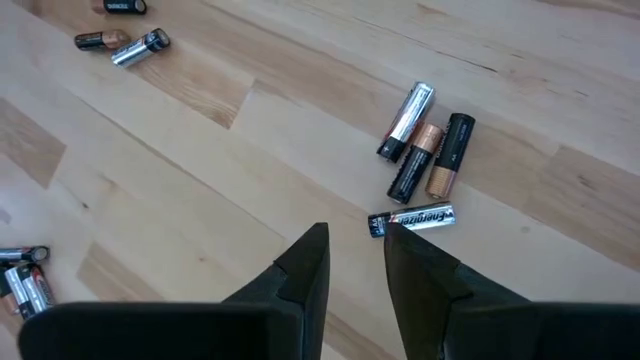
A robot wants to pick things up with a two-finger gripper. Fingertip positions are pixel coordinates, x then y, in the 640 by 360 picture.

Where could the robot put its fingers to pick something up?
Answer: [[353, 161], [496, 164]]

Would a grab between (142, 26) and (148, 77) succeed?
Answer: Yes

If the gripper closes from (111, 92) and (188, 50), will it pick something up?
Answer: No

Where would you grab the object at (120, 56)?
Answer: [[140, 34], [149, 70]]

